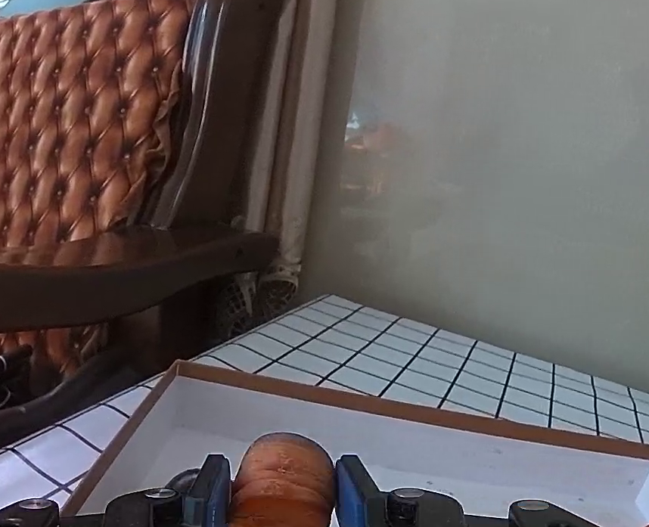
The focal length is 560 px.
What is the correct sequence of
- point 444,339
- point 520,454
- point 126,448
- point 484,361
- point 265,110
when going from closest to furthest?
1. point 126,448
2. point 520,454
3. point 484,361
4. point 444,339
5. point 265,110

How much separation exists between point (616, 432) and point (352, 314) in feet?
1.04

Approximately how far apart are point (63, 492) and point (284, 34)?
57.7 cm

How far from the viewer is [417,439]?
1.053ft

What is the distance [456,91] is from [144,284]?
42.3 cm

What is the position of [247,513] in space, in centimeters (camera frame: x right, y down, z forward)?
(-1.7, 5.7, 11.9)

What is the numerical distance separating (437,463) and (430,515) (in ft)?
0.82

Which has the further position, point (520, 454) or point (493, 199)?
point (493, 199)

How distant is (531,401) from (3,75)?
0.78 m

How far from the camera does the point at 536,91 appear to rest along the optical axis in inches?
23.78

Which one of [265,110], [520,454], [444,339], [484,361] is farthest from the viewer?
[265,110]

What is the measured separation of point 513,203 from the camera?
63.1cm

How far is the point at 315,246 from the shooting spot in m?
0.73

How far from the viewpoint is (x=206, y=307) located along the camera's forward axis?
24.55 inches

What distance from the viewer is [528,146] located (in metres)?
0.62

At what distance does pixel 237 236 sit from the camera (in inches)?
23.52

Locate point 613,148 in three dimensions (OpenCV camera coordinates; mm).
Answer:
(327, -138, 576)

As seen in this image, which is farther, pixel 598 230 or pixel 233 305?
pixel 233 305

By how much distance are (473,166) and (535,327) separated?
20.0 centimetres

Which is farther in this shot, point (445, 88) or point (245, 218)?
point (245, 218)

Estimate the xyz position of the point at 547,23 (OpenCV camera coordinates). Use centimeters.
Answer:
(26.2, -28.7, 58.6)

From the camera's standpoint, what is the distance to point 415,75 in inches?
25.89

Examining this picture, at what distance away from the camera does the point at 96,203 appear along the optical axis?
1.870 feet
